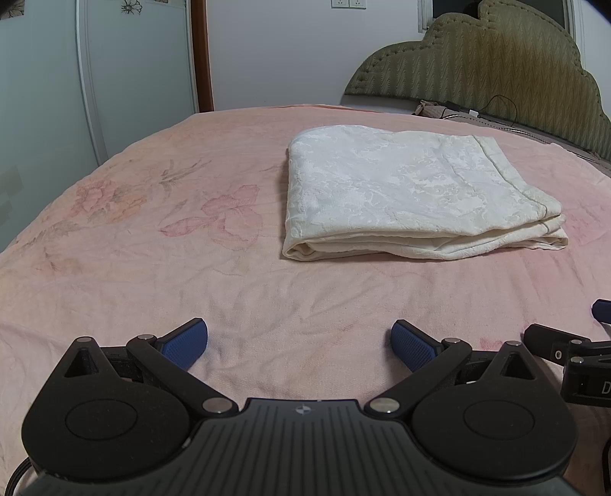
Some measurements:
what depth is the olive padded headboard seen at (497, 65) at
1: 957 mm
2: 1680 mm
1
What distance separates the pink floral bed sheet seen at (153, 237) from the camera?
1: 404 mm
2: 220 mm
2
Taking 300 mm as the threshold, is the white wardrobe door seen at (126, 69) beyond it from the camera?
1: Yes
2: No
1
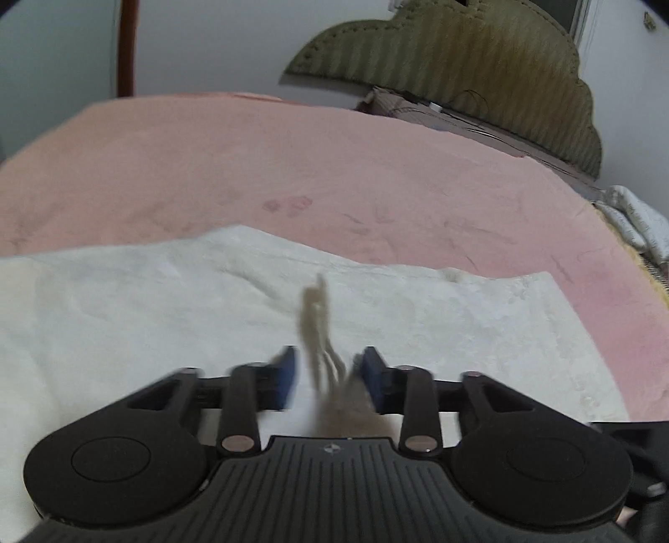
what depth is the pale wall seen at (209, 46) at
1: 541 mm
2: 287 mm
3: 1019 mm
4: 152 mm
3
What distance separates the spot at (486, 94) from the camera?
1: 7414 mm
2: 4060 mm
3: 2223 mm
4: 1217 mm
4
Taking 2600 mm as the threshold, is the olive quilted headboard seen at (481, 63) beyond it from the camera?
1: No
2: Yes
1
